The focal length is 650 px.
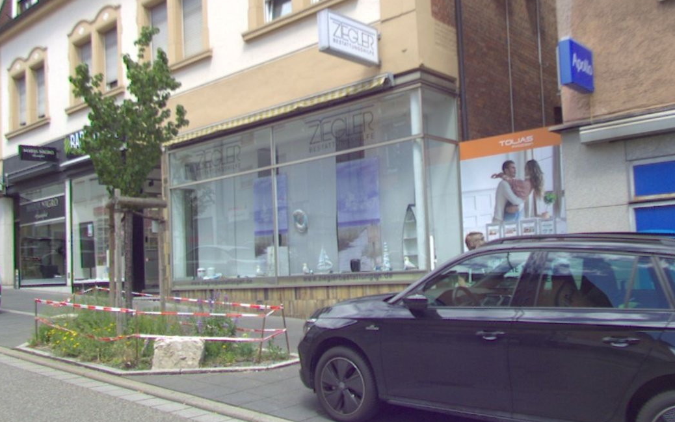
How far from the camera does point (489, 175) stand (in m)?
10.7

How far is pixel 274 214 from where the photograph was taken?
42.0ft

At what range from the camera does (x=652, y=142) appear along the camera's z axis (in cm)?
799

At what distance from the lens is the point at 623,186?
819 cm

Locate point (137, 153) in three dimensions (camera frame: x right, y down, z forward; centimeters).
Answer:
(-278, -78, 902)

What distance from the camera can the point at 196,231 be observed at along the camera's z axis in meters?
15.1

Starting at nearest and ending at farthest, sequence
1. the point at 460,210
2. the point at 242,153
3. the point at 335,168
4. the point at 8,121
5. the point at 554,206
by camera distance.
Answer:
the point at 554,206 → the point at 460,210 → the point at 335,168 → the point at 242,153 → the point at 8,121

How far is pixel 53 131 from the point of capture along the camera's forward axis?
18.6 m

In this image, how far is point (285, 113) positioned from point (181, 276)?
16.1 ft

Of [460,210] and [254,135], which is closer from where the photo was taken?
[460,210]

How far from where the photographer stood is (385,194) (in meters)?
11.5

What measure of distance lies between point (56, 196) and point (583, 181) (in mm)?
16377

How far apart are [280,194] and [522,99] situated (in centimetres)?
525

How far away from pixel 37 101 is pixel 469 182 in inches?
583

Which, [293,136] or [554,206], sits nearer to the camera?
[554,206]

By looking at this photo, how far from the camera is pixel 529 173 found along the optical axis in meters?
10.2

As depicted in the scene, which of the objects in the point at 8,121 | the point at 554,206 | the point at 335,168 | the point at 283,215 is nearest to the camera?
the point at 554,206

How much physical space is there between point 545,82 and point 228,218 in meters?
7.52

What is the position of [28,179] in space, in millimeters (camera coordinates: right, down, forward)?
(-9249, -931, 19377)

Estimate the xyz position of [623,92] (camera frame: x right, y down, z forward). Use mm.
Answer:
(3614, -1457, 8243)

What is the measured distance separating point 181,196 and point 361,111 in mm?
5511

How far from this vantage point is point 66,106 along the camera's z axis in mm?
18225
